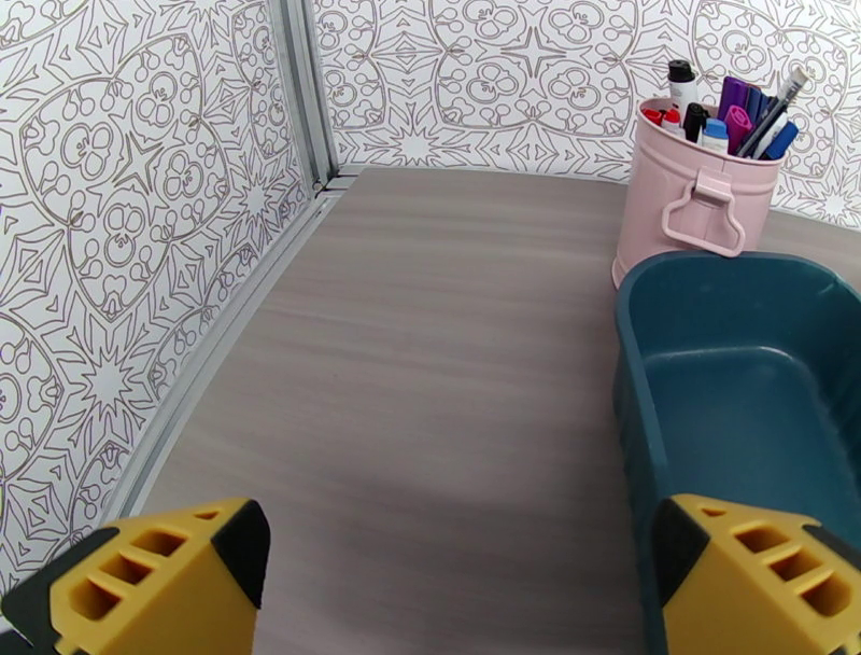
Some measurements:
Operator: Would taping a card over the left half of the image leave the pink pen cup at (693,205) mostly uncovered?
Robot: yes
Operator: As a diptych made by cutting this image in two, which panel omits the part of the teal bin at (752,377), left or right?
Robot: left
